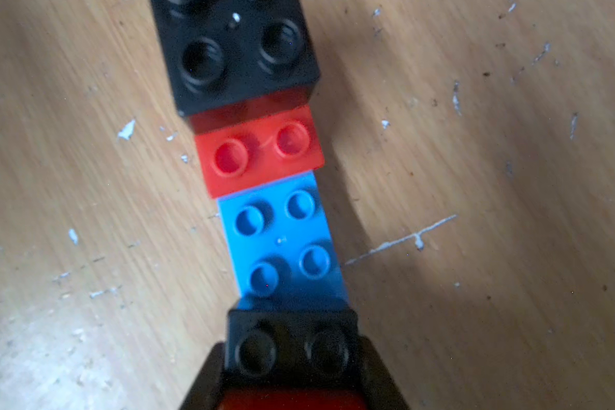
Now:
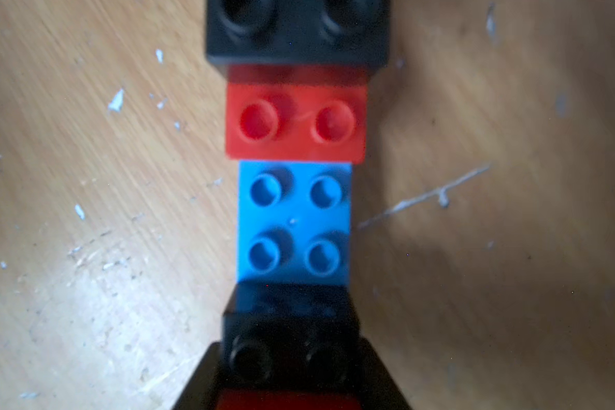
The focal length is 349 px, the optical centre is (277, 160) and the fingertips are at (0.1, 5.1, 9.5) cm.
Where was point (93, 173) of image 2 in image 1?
[94, 198]
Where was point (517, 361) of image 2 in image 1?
[481, 394]
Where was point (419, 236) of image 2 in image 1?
[398, 274]
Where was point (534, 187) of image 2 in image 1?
[492, 236]
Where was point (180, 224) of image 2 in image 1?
[177, 254]
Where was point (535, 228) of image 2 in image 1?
[493, 271]
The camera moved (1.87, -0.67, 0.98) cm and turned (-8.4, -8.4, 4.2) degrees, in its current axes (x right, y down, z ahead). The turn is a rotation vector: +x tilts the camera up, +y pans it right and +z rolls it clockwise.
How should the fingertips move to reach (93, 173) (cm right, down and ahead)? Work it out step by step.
In image 1: (94, 198)
Lens distortion: small
Without the rotation = (94, 198) rotated by (8.4, 8.4, -4.2) degrees = (157, 156)
Shift in x = 157 - 93 = 64 px
Pixels from centre = 157 - 277 = -120 px
Depth = (focal length · move right - pixels from centre · move ahead) / shift = (349 · 1.87 - (-120) · 0.98) / 64 = (652.63 - (-117.6)) / 64 = 770.23 / 64 = 12.0 cm
Right of the camera = (x - centre x) · depth / focal length = (93 - 277) · 12.0 / 349 = -6.3 cm
Down from the camera = (y - centre y) · depth / focal length = (173 - 160) · 12.0 / 349 = 0.4 cm
From the fingertips = (right, down, depth) - fingertips = (-6.3, 0.4, 12.0) - (0.1, 5.1, 9.5) = (-6.4, -4.7, 2.5) cm
Would closing now pinch that exact spot? no
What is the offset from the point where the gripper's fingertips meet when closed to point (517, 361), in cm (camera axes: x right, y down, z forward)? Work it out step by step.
In image 1: (481, 394)
Lens distortion: small
Without the rotation = (481, 394) rotated by (8.4, 8.4, -4.2) degrees = (551, 328)
Shift in x = 551 - 517 = 34 px
Pixels from centre = 551 - 277 = 274 px
Depth = (focal length · move right - pixels from centre · move ahead) / shift = (349 · 1.87 - 274 · 0.98) / 34 = (652.63 - 268.52) / 34 = 384.11 / 34 = 11.3 cm
Right of the camera ≈ 7.8 cm
Down from the camera ≈ 6.1 cm
From the fingertips = (right, down, depth) - fingertips = (7.8, 6.1, 11.3) - (0.1, 5.1, 9.5) = (7.7, 1.0, 1.8) cm
Would closing now pinch that exact spot? no
